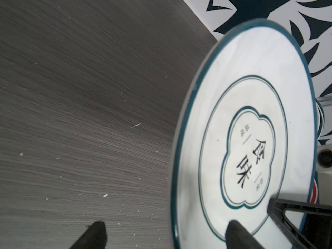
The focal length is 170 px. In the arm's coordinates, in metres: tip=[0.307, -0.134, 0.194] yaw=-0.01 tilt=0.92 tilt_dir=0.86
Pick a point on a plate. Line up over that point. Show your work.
Plate: at (244, 159)
Going straight down, the gripper lands at: (162, 232)
Gap right in the image ≈ 0.080 m
Gap up in the image ≈ 0.038 m
Image right, in the arm's axes = (cos(yaw), sin(yaw)) = (cos(-0.01), sin(-0.01)) = (1.000, -0.010)
Image up, in the arm's axes = (-sin(yaw), cos(yaw)) = (0.010, 1.000)
Move = gap right × image right + gap up × image up = 0.080 × (1.000, -0.010) + 0.038 × (0.010, 1.000) = (0.080, 0.037) m
New position = tip + move = (0.307, -0.134) + (0.080, 0.037) = (0.387, -0.097) m
Distance to move = √(0.080² + 0.037²) = 0.088 m
Lined up before the move (within 0.02 m)? 0.088 ≥ 0.02, so no
